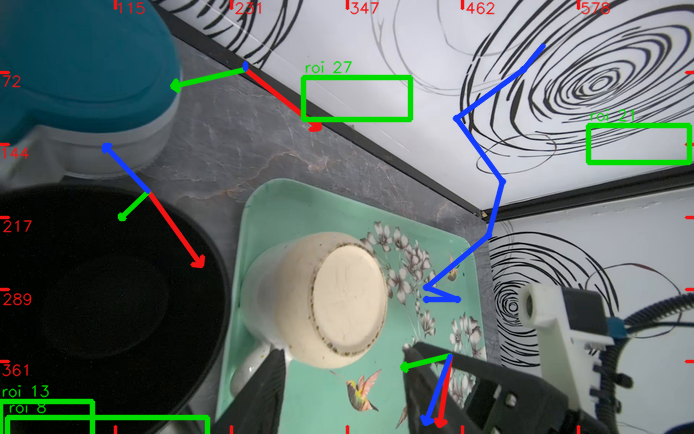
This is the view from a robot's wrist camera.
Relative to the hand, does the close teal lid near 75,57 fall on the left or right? Left
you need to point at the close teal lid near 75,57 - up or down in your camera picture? Up
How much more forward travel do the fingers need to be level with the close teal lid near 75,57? About 66mm
